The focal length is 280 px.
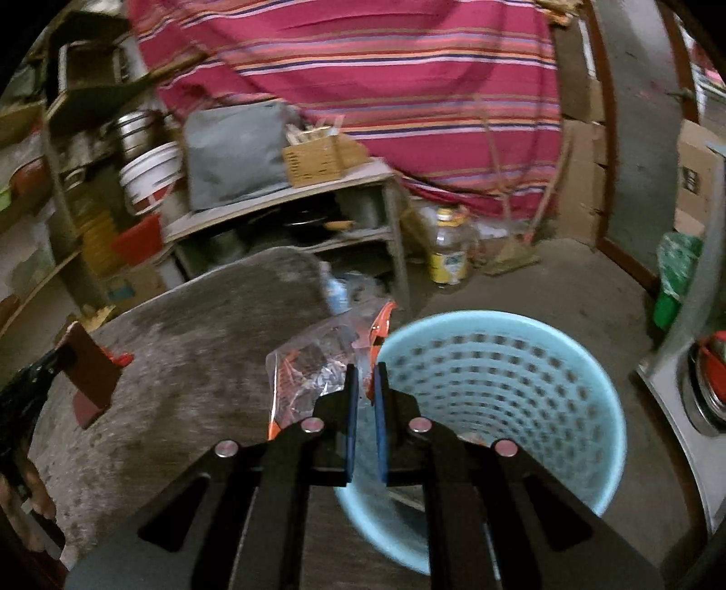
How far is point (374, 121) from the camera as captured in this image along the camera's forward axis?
3.174 feet

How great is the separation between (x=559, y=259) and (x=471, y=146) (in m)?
0.714

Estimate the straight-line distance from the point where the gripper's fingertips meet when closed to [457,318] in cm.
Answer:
18.2

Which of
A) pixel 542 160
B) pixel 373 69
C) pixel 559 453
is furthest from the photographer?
pixel 542 160

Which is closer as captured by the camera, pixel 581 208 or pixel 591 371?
pixel 591 371

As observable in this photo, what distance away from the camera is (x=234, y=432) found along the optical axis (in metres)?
0.222

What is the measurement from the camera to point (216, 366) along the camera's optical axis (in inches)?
11.86

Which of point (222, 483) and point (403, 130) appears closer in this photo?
point (222, 483)

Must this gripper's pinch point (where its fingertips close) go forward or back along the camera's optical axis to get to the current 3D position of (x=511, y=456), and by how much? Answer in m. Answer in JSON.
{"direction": "back", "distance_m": 0.069}

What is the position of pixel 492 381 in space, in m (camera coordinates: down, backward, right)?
(0.105, -0.313, 0.161)

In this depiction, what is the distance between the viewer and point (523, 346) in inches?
10.49

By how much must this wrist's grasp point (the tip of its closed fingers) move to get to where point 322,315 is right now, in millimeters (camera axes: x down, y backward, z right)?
(-13, -252, -59)

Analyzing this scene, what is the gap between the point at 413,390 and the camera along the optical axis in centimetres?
31.3

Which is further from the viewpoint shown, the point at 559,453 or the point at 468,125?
the point at 468,125

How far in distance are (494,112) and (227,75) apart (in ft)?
3.825

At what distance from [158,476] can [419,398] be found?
31.7 centimetres

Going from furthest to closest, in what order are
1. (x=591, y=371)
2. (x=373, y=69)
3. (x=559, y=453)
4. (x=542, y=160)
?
(x=542, y=160)
(x=373, y=69)
(x=559, y=453)
(x=591, y=371)

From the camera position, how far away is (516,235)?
1.243m

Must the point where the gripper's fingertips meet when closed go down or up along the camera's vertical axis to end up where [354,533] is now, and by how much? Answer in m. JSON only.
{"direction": "down", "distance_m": 0.123}

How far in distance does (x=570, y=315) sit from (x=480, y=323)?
0.923 m

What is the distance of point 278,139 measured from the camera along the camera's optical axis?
0.727 metres

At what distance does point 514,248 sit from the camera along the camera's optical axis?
117.5 centimetres

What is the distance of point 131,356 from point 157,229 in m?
0.655

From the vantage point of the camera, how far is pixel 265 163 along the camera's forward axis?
75.9 centimetres

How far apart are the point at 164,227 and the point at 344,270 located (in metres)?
0.777

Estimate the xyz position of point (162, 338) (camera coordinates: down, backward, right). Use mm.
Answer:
(68, -379, -341)

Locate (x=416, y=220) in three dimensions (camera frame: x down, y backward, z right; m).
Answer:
(-0.320, -1.113, 0.217)
